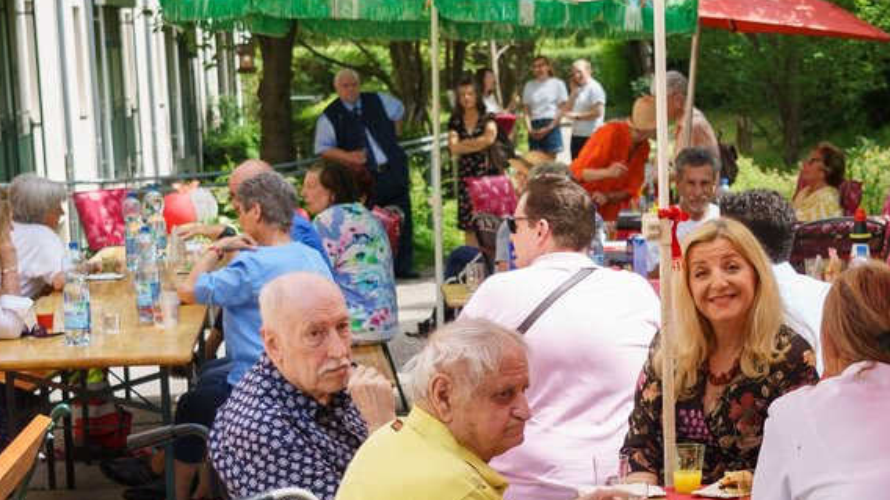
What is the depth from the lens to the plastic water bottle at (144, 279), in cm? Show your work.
Opposite edges: (141, 235), (154, 324)
True size parallel to the image plane ≈ 36.3 cm
Size in pixels = √((154 − 141)² + (324 − 235)²) = 90 px
Focal length ≈ 1960 px
Distance from the camera = focal length × true size ÷ size in pixels = 1960 × 36.3 ÷ 90 = 790.5 cm
